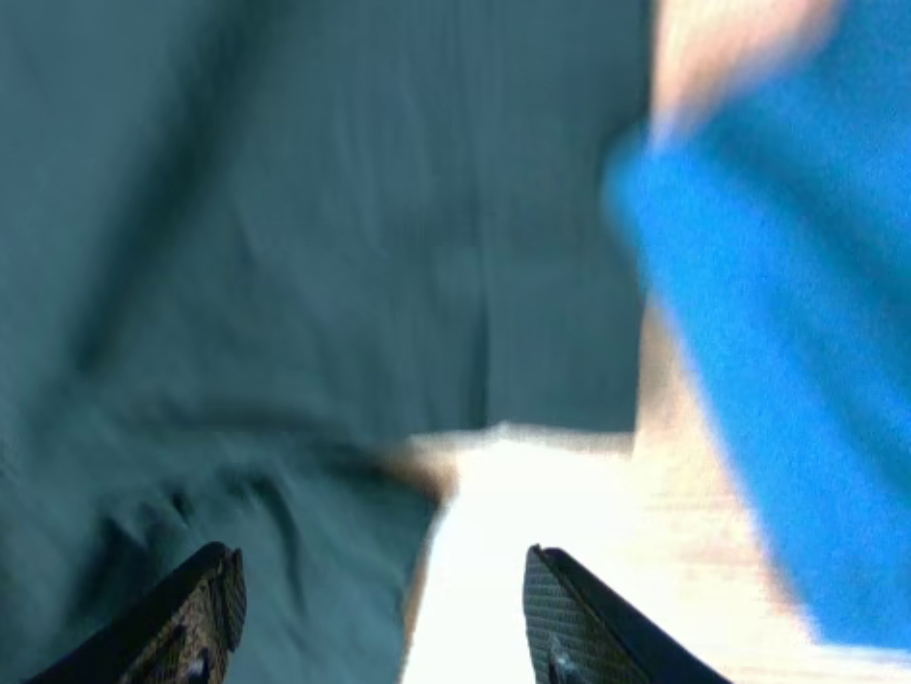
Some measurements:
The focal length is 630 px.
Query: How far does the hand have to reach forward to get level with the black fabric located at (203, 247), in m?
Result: About 0.177 meters along the axis.
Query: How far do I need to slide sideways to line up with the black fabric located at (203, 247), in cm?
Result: Close to 7.5 centimeters left.
